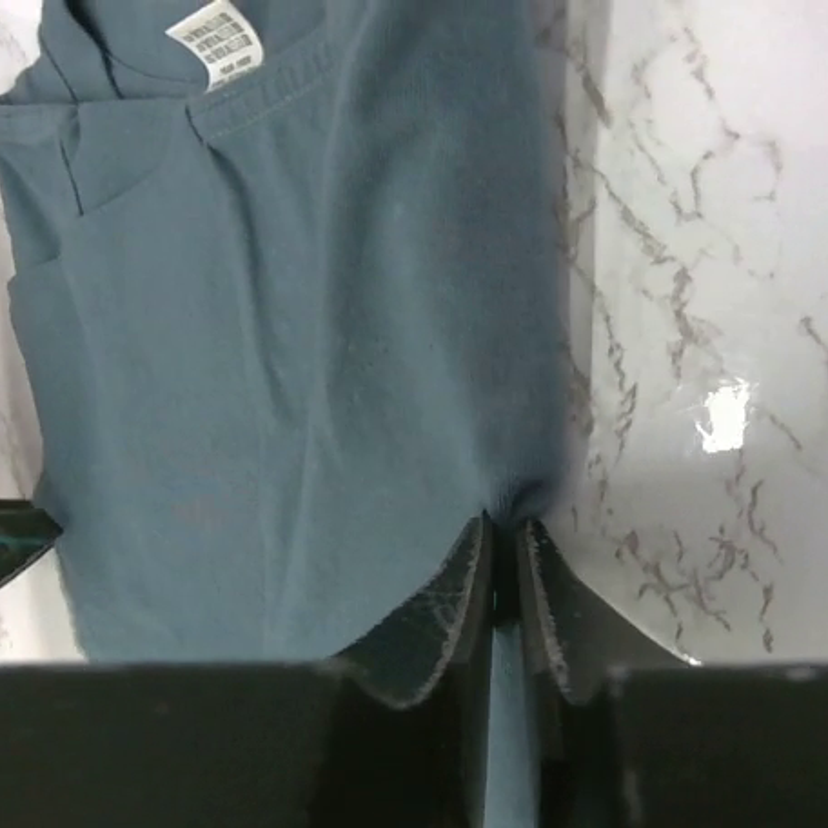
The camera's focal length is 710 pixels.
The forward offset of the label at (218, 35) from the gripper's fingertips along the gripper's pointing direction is 11.5 centimeters.
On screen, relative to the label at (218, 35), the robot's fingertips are lower.
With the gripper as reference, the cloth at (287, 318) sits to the left.
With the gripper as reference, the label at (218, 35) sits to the left.
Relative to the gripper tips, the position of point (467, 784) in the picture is lower.
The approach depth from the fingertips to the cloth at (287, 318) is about 6.4 centimeters.
